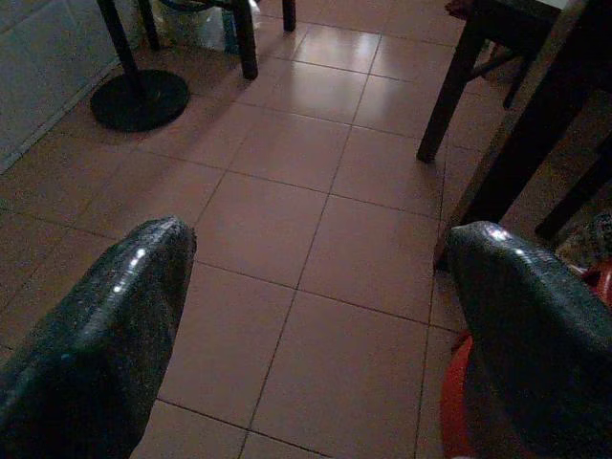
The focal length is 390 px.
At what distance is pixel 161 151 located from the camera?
3.711ft

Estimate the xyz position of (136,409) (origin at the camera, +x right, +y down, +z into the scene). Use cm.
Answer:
(-3.0, 3.3, 6.7)

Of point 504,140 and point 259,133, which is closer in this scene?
point 504,140

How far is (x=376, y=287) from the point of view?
0.873 metres

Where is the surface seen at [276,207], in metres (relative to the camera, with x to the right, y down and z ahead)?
(-0.073, -0.043, 1.001)

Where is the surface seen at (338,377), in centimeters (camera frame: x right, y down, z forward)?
(6.5, 30.5, 76.6)

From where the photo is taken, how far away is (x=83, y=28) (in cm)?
114.7

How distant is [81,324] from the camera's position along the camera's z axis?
0.193 feet

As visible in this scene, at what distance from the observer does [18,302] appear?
2.786 feet

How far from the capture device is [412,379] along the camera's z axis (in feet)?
2.502

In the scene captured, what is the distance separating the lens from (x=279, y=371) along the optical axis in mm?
772

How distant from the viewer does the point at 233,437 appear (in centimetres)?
70.1

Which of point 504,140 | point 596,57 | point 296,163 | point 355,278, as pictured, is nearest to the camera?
point 596,57

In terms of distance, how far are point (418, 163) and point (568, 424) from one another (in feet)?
3.544

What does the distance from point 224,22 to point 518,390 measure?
1.523m

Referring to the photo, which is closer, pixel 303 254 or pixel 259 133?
pixel 303 254

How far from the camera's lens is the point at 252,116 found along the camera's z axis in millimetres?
1229

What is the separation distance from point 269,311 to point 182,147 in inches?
22.97

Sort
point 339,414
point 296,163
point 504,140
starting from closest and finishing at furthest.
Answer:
point 504,140
point 339,414
point 296,163

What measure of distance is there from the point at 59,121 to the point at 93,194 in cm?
33.6

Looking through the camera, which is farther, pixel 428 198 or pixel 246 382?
pixel 428 198

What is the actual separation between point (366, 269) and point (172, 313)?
0.835m

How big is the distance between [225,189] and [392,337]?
1.844ft
